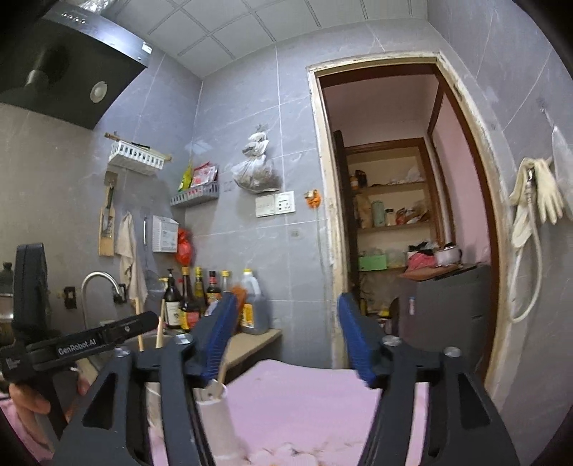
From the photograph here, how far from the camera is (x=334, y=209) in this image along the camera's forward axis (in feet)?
2.589

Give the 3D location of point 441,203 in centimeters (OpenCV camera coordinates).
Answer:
(136.6, -31.1, 155.1)

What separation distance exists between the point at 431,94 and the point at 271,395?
77.87 inches

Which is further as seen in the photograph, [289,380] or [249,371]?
[249,371]

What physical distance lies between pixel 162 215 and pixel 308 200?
69.0 cm

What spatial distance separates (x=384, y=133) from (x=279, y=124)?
1448 mm

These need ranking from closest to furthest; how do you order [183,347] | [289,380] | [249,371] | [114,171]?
[183,347] → [289,380] → [249,371] → [114,171]

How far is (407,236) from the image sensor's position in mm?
1792

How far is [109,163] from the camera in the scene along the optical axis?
0.658m

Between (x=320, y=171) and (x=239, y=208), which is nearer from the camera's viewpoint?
(x=320, y=171)

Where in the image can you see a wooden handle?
(221, 371)

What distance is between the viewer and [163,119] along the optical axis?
92.6 centimetres

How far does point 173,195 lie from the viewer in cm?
101.1

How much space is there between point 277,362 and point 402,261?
1606 millimetres

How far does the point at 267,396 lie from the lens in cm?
34.7

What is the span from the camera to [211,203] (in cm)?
100.9

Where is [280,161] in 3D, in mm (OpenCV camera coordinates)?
(-17, -325, 878)

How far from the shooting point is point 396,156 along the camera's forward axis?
6.160 ft
